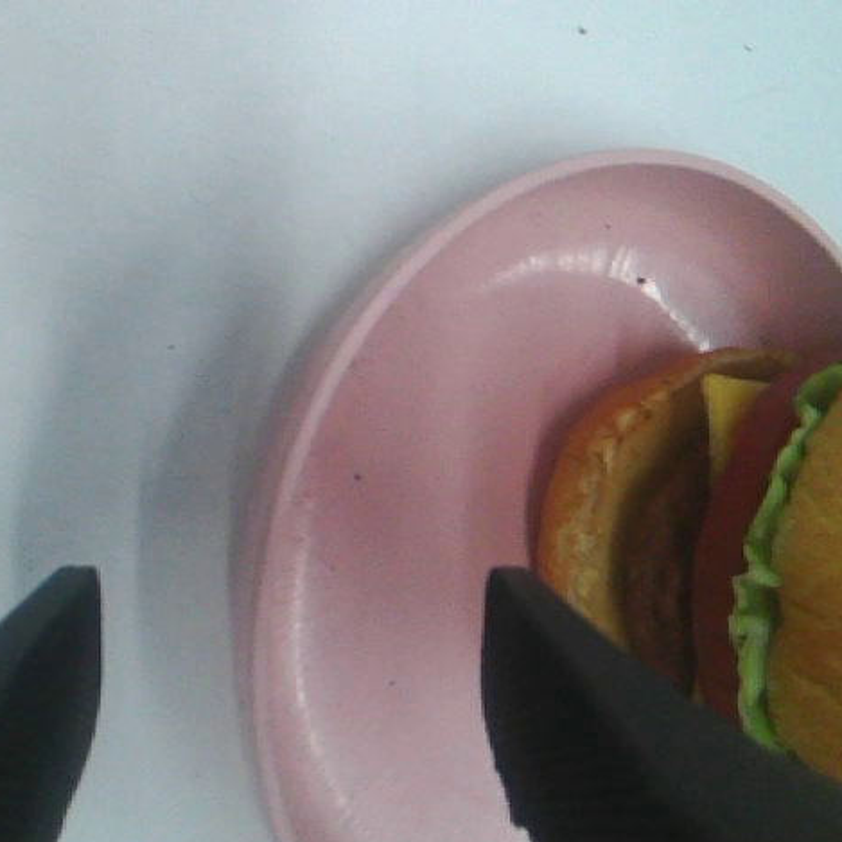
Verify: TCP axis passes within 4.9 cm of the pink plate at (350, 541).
yes
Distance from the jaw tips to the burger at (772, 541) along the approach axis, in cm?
4.6 cm or so.
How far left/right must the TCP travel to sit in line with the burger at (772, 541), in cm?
About 9.0 cm to the right.
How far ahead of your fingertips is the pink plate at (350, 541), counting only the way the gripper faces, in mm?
Roughly 68 mm.
